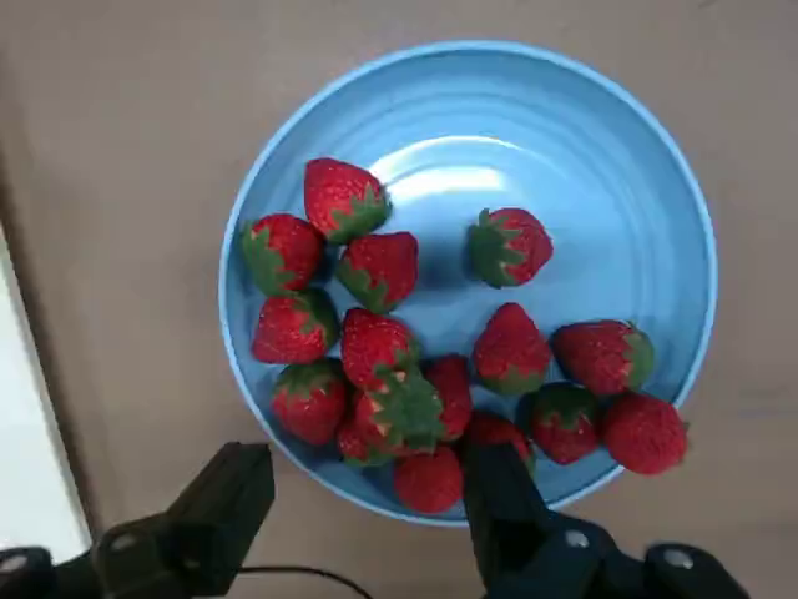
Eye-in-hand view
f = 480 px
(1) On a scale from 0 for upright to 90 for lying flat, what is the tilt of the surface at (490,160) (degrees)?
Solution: Approximately 88°
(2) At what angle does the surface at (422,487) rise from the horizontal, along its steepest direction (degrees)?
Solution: Approximately 16°
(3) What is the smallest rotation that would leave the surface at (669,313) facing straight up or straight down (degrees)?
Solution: Approximately 48°
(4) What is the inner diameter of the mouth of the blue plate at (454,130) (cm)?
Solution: Approximately 18.9 cm
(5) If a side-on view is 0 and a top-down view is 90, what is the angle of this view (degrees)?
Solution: Approximately 77°
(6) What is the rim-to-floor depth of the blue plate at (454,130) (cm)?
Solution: Approximately 2.4 cm
